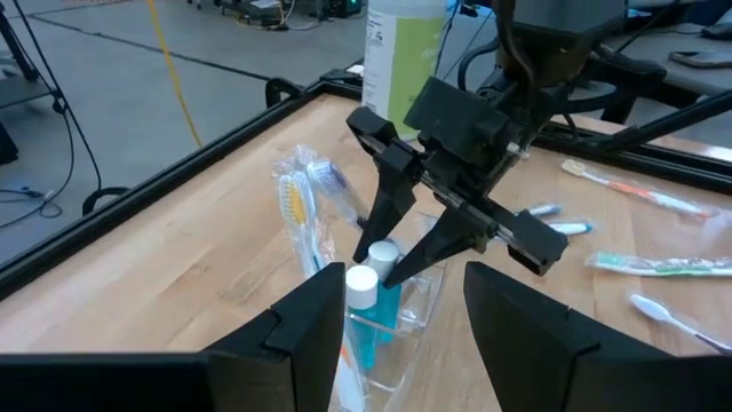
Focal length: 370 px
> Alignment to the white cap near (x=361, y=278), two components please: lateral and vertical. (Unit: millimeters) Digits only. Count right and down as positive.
(-15, 72)
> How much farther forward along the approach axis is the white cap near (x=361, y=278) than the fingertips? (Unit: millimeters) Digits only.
120
